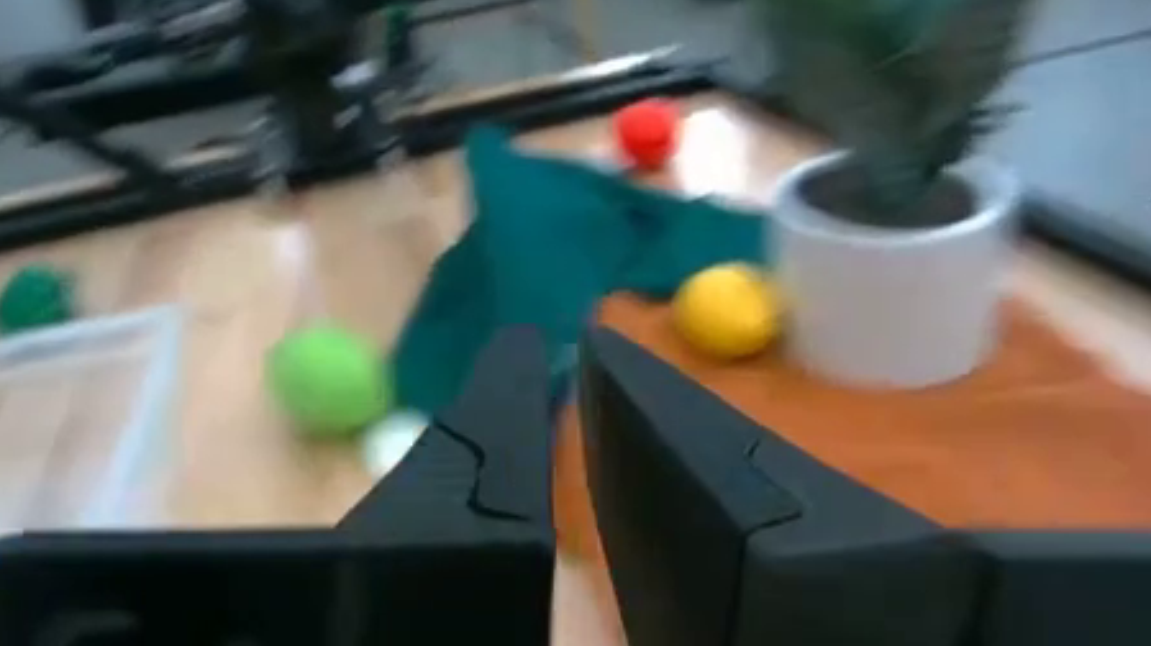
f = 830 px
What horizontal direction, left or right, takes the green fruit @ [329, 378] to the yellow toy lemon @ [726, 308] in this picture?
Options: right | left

right

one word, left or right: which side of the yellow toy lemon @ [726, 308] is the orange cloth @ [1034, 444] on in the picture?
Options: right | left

right

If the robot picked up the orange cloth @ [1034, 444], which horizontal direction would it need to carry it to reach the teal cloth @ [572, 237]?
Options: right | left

left

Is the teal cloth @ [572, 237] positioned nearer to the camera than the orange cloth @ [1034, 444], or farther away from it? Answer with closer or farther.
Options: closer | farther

farther

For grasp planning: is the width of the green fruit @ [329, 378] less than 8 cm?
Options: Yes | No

Yes

